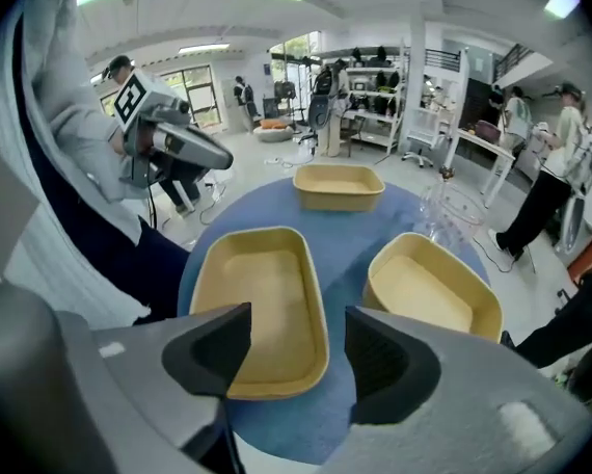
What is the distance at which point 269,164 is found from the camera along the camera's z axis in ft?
7.286

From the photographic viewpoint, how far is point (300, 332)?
152 mm

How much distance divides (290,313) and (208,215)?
5.418 feet

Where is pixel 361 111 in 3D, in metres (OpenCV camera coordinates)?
(1.066, -2.019, 2.013)

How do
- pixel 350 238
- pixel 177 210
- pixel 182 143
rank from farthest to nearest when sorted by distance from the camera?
pixel 177 210, pixel 350 238, pixel 182 143

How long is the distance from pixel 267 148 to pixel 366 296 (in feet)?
10.838

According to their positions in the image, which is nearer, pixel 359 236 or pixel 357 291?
pixel 357 291

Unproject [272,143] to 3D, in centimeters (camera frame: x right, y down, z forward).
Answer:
(-49.8, -195.8, 300.1)

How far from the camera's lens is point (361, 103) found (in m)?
2.018

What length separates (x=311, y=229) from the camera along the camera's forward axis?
263 millimetres

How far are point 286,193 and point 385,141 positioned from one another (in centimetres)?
306.1

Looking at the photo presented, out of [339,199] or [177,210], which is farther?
[177,210]

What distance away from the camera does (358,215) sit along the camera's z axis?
278mm

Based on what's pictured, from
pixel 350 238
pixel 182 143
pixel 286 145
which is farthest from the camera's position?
pixel 286 145

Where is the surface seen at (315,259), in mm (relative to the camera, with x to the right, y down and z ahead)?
(27, 32, 220)

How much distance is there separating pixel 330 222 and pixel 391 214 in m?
0.123

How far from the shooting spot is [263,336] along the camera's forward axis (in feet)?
0.495

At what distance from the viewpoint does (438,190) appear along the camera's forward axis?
19.2 cm

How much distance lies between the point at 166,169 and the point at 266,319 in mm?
226

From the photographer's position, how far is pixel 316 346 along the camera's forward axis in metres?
0.136

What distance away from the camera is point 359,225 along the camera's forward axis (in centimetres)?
26.2

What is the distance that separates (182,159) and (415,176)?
253.9 centimetres

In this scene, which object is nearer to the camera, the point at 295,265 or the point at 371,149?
the point at 295,265
